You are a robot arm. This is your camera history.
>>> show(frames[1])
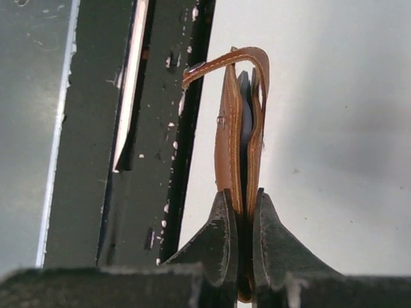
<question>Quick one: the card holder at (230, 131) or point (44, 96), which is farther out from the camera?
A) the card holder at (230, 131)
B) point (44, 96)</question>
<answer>B</answer>
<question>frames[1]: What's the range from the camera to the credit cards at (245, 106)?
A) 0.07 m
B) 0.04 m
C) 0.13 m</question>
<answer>C</answer>
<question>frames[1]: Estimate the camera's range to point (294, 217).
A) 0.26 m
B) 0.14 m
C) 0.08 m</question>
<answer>A</answer>
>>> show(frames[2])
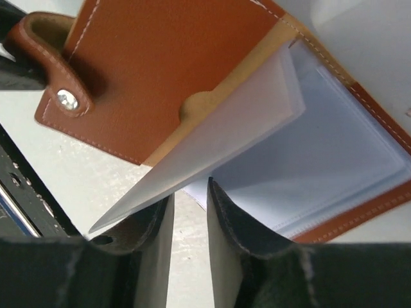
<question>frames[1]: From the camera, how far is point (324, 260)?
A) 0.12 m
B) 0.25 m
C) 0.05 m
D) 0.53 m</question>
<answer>B</answer>
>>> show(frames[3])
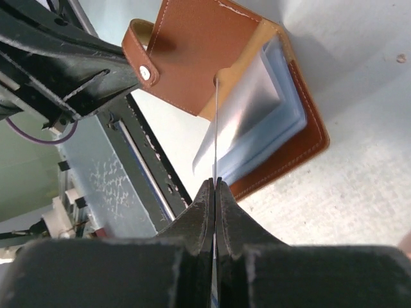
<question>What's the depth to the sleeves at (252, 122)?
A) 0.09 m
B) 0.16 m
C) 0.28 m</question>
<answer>B</answer>
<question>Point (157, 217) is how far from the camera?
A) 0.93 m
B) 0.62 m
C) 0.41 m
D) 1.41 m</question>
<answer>C</answer>
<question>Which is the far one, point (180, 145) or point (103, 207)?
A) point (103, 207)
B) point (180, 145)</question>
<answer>A</answer>
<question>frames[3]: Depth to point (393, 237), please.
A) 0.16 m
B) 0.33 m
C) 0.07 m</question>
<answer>A</answer>
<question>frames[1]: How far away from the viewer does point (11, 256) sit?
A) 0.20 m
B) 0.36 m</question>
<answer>B</answer>
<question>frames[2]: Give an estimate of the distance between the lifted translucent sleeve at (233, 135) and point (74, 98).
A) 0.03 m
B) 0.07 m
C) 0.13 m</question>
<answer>B</answer>
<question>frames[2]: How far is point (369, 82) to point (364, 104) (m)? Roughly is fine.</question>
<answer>0.01 m</answer>
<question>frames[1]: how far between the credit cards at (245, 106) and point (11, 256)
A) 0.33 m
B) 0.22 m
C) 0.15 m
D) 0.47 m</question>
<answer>A</answer>
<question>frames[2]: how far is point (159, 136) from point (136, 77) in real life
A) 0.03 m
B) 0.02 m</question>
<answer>A</answer>
